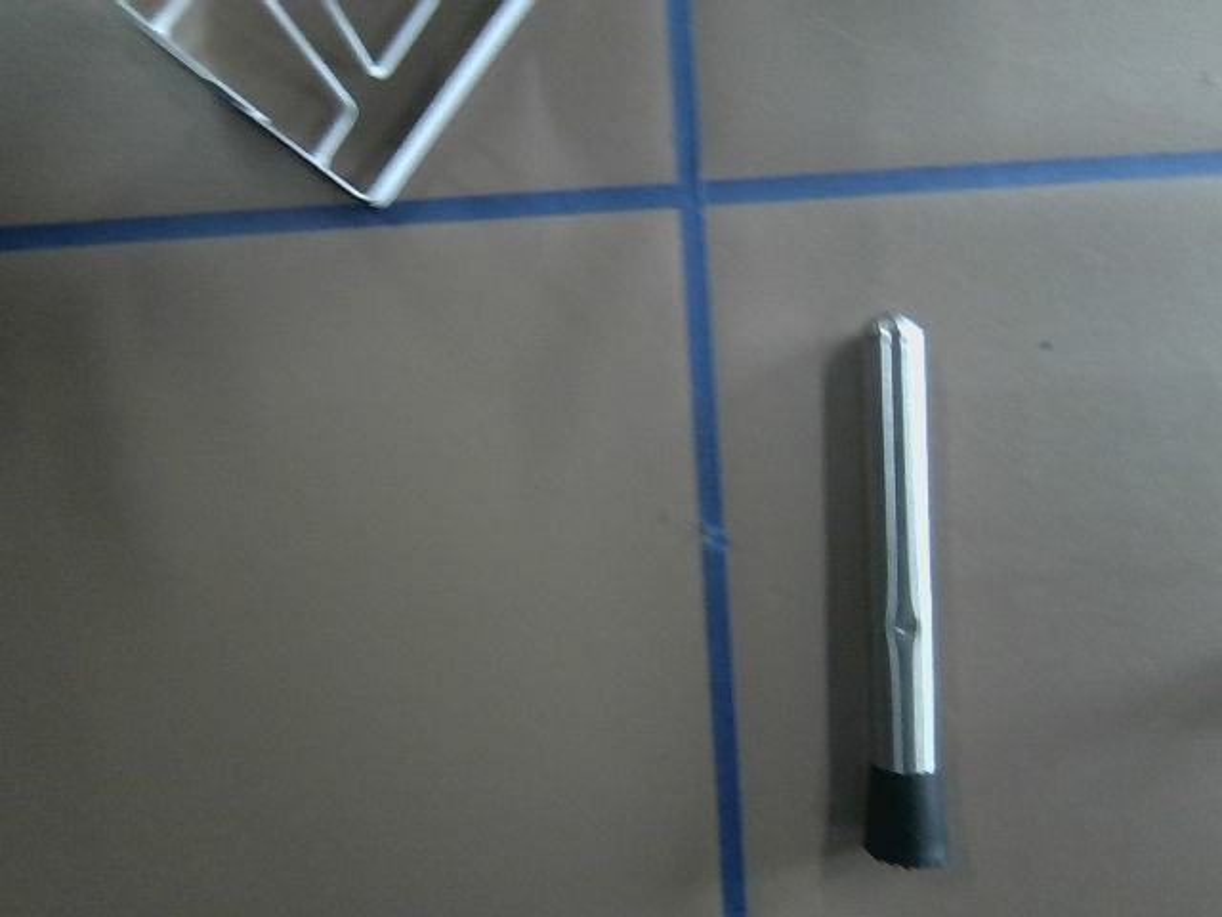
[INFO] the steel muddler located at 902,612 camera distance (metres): 0.351
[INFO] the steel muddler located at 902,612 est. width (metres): 0.024
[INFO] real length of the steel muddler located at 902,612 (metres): 0.215
